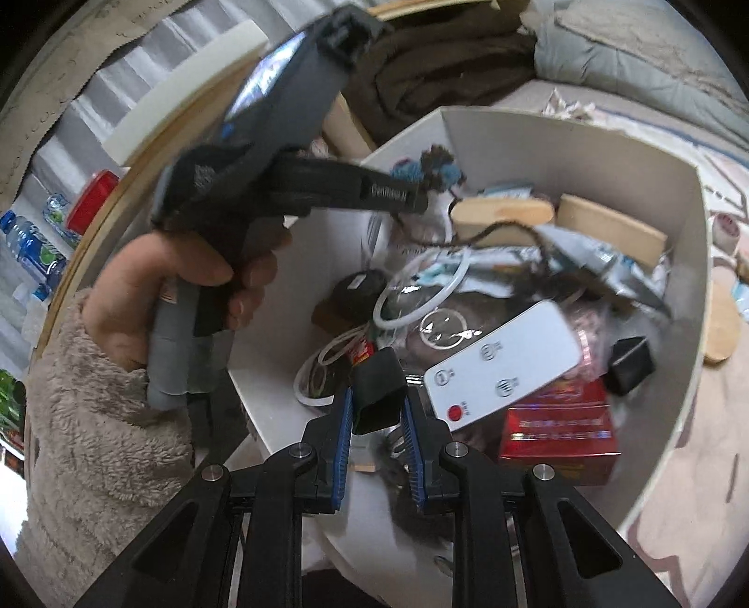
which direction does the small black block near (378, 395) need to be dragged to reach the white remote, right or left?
Right

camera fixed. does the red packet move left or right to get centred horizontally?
Left

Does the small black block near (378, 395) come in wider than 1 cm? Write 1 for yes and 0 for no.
1

